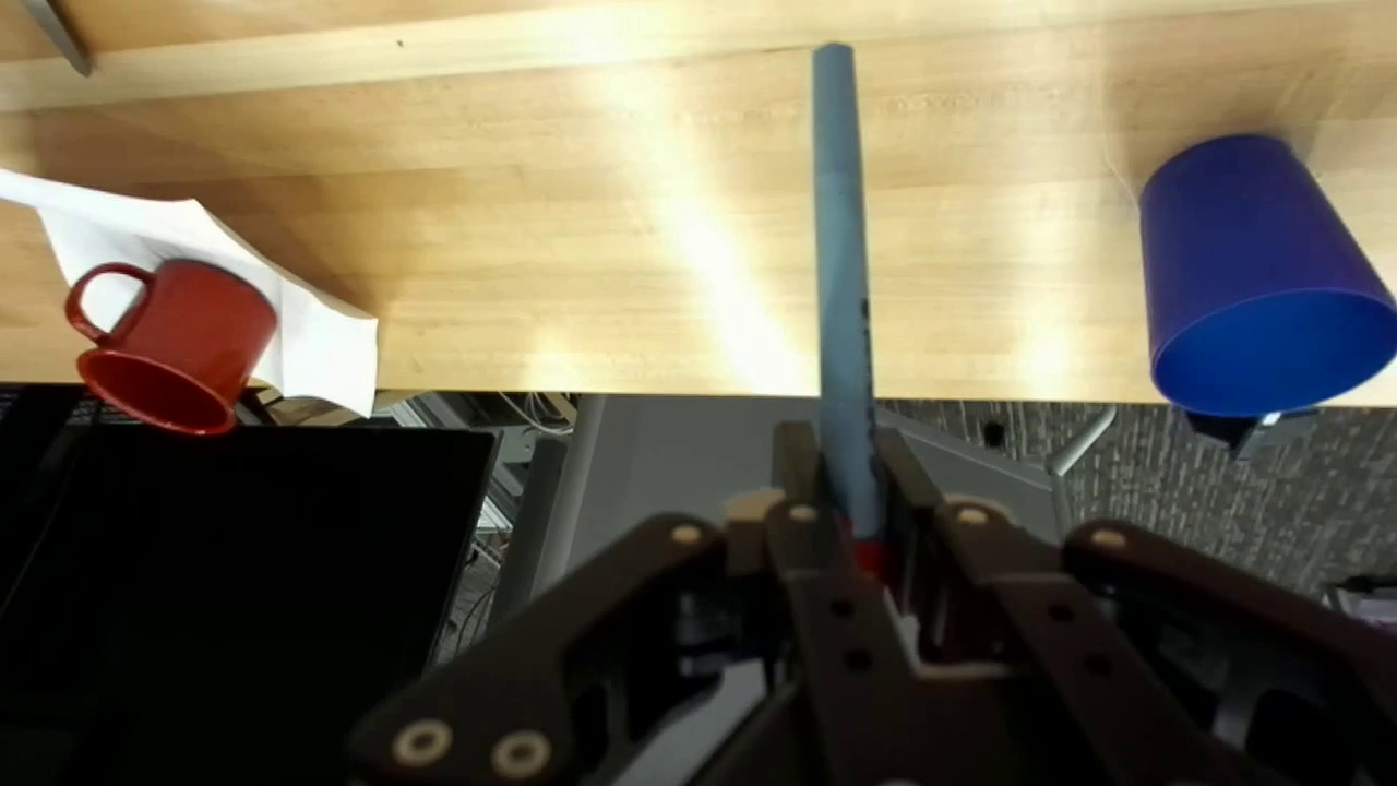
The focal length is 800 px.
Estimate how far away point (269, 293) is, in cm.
52.1
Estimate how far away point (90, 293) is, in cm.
52.6
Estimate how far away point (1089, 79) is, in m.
0.326
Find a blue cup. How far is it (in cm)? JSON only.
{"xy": [1243, 240], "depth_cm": 29.8}
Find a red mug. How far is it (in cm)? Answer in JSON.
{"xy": [206, 329], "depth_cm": 49.0}
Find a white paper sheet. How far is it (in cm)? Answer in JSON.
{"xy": [329, 349], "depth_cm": 55.9}
